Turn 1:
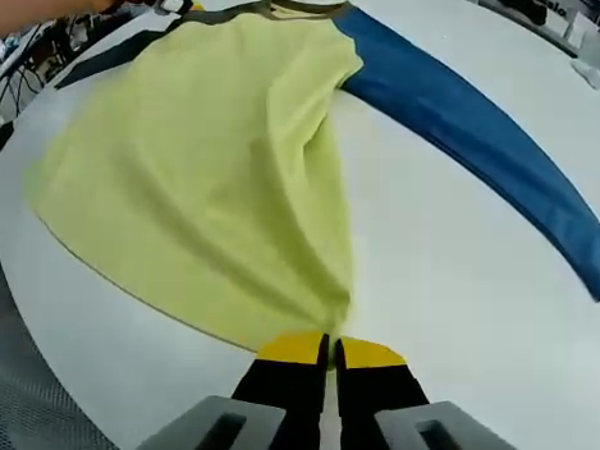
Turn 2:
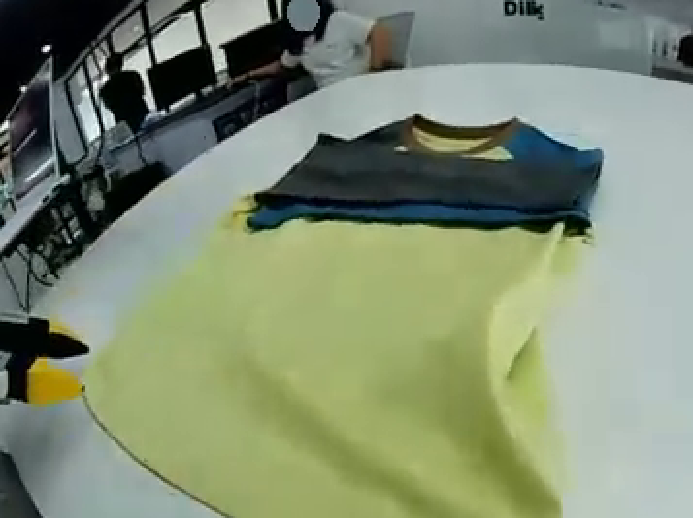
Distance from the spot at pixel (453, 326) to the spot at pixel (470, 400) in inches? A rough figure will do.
2 inches
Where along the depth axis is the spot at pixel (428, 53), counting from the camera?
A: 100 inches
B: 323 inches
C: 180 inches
A
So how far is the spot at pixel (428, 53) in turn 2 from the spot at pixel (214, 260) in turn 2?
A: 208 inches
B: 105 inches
B
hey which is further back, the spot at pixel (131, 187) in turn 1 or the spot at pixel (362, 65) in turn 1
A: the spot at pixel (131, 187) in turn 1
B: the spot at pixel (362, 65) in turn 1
B
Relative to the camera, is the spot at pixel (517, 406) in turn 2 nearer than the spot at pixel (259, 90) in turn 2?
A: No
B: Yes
B
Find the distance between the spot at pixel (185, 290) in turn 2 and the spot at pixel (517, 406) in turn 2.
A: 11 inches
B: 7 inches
A
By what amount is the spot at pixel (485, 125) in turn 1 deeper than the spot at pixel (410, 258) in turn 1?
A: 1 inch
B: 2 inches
B
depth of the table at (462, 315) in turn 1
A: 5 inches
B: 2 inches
A
